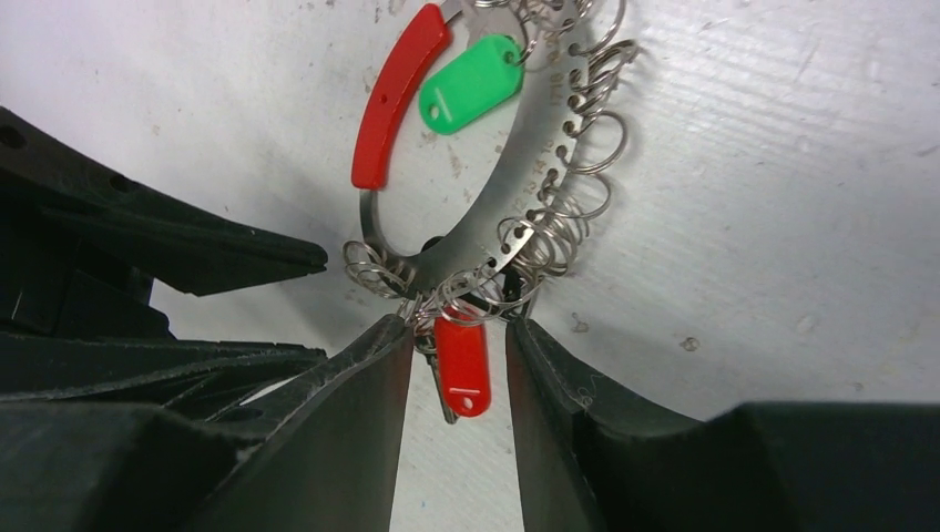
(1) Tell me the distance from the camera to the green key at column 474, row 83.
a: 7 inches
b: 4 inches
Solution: a
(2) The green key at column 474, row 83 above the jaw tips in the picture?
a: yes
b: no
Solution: a
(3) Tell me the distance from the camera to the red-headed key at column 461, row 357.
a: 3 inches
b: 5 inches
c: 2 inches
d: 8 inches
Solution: d
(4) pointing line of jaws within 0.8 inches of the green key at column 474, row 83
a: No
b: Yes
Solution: a
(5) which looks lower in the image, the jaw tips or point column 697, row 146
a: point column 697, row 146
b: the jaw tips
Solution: b
